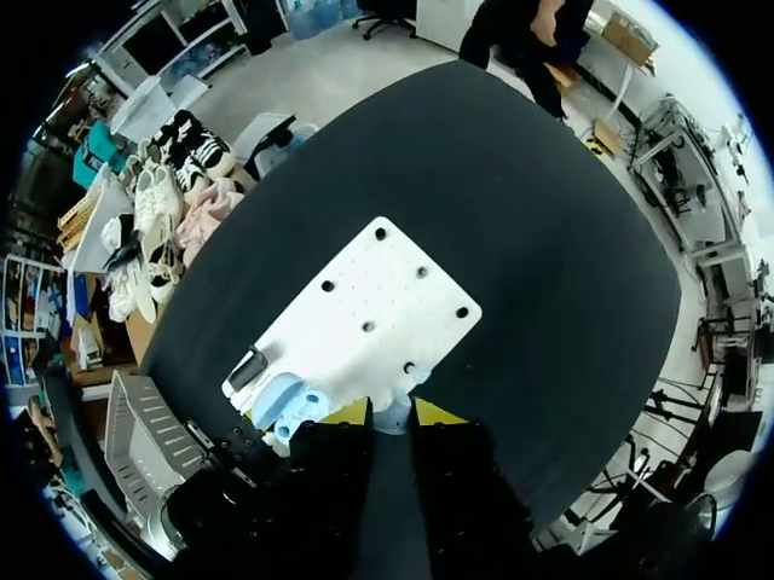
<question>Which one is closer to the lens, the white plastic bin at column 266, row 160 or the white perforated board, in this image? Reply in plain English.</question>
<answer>The white perforated board is closest.</answer>
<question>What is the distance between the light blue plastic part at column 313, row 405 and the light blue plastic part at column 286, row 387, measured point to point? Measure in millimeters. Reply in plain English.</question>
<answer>I get 22 mm.</answer>
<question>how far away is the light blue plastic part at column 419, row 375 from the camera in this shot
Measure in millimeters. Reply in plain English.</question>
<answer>Looks like 234 mm.</answer>
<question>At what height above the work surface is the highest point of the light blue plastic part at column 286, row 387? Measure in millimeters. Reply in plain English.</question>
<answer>It reaches 143 mm.</answer>
